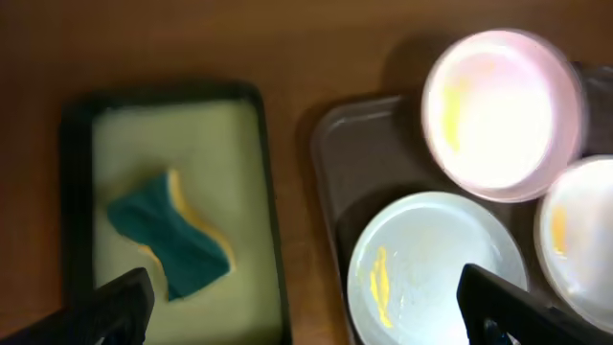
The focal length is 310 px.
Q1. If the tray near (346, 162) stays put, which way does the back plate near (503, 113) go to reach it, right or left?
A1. left

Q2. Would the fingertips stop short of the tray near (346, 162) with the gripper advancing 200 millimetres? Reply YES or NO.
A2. YES

